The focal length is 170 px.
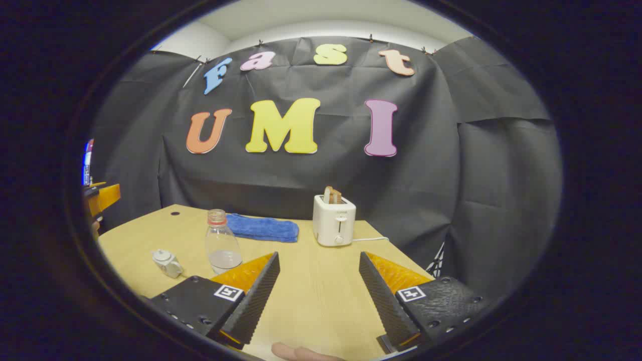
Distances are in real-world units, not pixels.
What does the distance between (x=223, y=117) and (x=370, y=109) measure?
2.562 feet

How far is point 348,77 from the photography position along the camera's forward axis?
61.6 centimetres

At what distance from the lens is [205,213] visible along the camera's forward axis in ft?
2.358

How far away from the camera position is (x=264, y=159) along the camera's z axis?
73.8 centimetres

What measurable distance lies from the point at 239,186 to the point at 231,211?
163 mm

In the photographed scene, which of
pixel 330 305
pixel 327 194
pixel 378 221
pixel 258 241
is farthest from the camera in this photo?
pixel 378 221

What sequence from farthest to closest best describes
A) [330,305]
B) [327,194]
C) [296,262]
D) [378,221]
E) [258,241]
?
1. [378,221]
2. [327,194]
3. [258,241]
4. [296,262]
5. [330,305]

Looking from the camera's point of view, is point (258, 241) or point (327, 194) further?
point (327, 194)

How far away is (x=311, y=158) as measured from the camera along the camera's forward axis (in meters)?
0.704

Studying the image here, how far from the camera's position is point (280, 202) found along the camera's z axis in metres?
0.764

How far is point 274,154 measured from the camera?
0.727 meters

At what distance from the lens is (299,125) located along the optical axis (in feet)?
2.254

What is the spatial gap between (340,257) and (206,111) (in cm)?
115.4

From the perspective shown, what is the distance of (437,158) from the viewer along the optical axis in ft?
1.879

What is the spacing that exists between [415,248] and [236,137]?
1.097 metres

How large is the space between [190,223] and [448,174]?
1161mm

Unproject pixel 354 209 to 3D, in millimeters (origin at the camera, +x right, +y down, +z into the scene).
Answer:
(116, 49, 509)

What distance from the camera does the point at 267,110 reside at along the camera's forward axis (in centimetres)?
70.4

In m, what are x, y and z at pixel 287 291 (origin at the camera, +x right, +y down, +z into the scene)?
(-0.062, 0.221, 0.281)

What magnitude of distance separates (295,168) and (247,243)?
41.9 cm

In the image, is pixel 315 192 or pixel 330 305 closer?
pixel 330 305

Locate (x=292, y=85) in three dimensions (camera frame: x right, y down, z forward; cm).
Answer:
(-12.9, -64.1, 66.7)

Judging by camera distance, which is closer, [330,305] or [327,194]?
[330,305]
